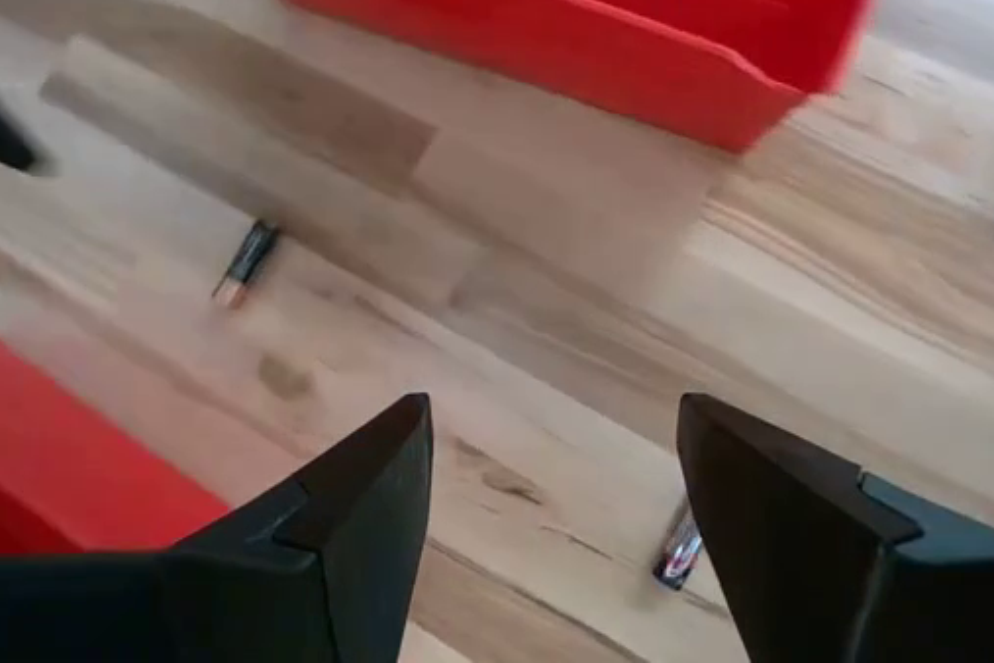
(1) Suppose the arm on whichever side of the frame is closer handles the red tray at column 693, row 42. Is that the right-side arm?
Solution: Yes.
(2) From the camera's view, to sweep the black-and-copper battery at column 261, row 240 away from the gripper, do you sweep to the left?
Solution: Yes.
(3) Laying a cloth over one half of the frame, right or left, which half leaves the part of the red tray at column 693, row 42 uncovered?
Solution: Left.
